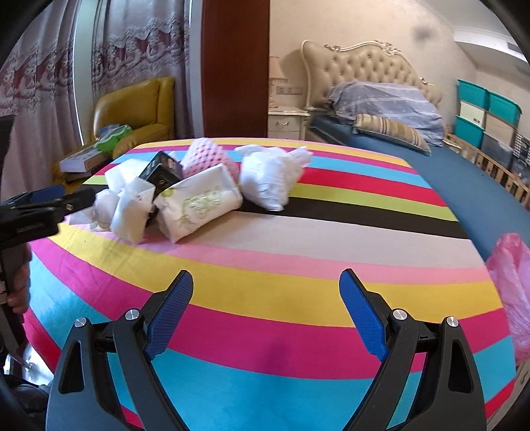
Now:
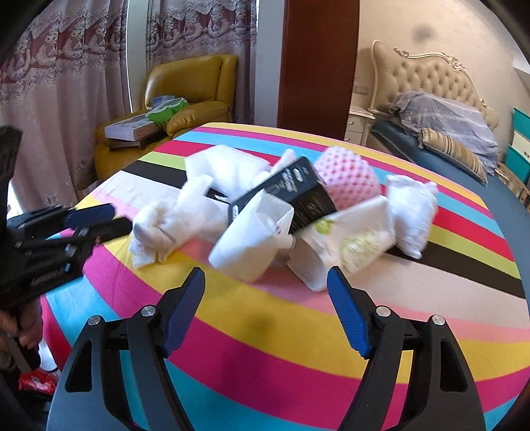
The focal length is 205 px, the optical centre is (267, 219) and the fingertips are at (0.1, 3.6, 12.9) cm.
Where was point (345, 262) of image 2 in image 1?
[188, 215]
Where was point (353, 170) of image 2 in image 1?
[203, 152]
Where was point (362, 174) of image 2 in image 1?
[209, 153]
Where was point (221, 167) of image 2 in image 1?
[128, 174]
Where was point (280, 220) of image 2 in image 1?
[142, 192]
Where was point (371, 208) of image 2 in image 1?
[206, 173]
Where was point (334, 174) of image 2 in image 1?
[190, 160]
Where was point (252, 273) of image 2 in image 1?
[135, 234]
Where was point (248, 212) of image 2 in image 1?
[125, 191]
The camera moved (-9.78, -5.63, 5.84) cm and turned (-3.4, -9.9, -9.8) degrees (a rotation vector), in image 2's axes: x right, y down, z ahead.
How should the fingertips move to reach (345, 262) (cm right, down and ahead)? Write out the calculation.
Match in image 1: (188, 215)
Lens distortion: too large to triangulate
Depth by eye: about 13.9 cm
Right of the camera: about 5.7 cm
Down from the camera: about 3.1 cm
Offset = (right, down, depth) - fingertips = (5.7, 3.1, 13.9) - (0.1, 3.6, 12.9) = (5.6, -0.5, 1.0) cm
Is that point where the fingertips would close? no
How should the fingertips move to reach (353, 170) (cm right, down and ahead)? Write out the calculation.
Match in image 1: (203, 152)
Lens distortion: too large to triangulate
Depth by eye: about 17.2 cm
Right of the camera: about 7.9 cm
Down from the camera: about -4.5 cm
Offset = (right, down, depth) - fingertips = (7.9, -4.5, 17.2) - (0.1, 3.6, 12.9) = (7.8, -8.1, 4.3) cm
Is that point where the fingertips would close? no
